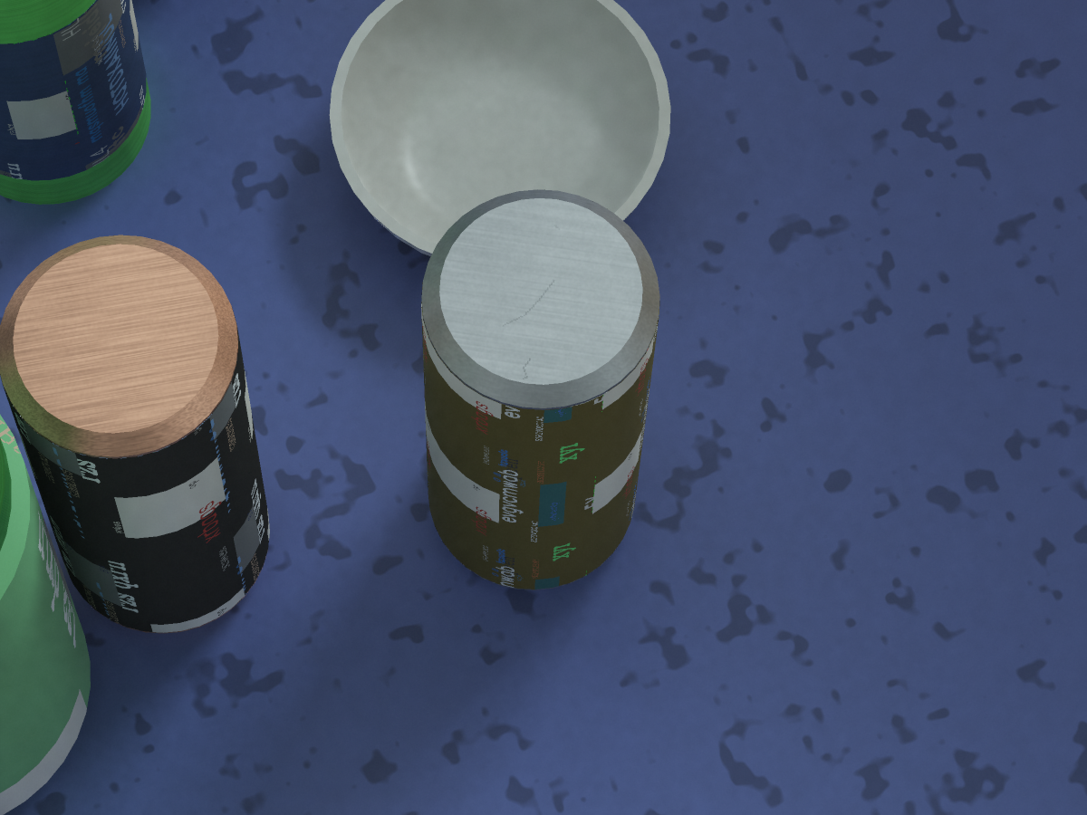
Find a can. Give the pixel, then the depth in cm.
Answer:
[139,429], 74.0 cm

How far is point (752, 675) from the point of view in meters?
0.86

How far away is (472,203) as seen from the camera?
0.91 meters

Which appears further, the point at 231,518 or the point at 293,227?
the point at 293,227

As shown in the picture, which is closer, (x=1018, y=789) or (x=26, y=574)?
(x=26, y=574)

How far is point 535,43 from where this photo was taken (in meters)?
0.92

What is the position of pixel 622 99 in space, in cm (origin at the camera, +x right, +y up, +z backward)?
(2.1, 8.2, -90.8)

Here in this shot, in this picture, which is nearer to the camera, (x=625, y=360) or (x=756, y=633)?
(x=625, y=360)

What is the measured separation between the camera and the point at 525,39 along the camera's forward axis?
91.8cm

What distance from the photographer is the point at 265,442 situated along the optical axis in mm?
883

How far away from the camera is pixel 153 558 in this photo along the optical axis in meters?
0.81

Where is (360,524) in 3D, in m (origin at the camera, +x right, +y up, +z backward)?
(-0.047, -0.030, -0.875)

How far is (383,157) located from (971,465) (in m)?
0.17

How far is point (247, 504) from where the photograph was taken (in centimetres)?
81.8

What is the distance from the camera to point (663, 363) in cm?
89.3

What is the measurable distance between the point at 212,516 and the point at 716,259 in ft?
0.58

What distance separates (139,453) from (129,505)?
0.03 metres

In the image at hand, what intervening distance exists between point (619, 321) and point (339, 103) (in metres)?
0.17
